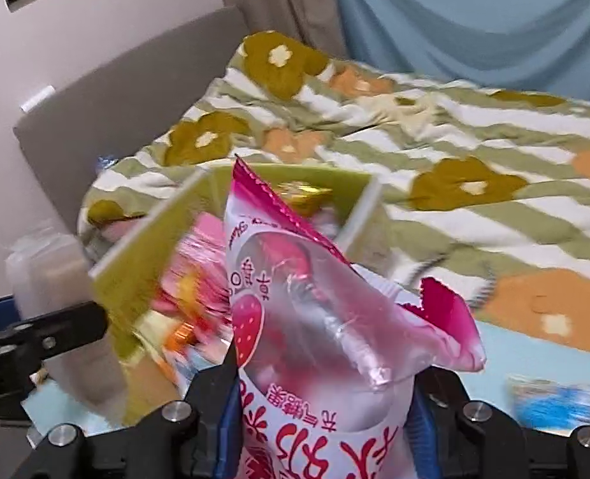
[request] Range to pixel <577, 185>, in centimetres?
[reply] ~68.3 cm
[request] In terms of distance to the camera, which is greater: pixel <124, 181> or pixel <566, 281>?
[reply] pixel <124, 181>
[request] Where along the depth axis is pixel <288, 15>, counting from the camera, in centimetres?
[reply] ~144.7 cm
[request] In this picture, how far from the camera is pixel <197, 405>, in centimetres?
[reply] ~8.4 cm
